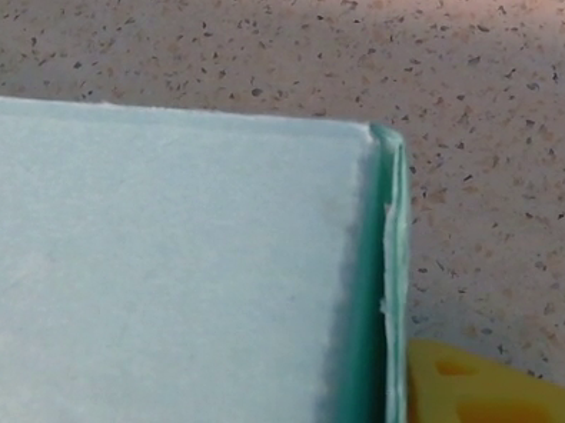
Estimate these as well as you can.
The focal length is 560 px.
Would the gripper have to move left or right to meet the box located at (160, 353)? left
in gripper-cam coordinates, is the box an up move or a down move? up
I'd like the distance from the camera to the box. 53 mm
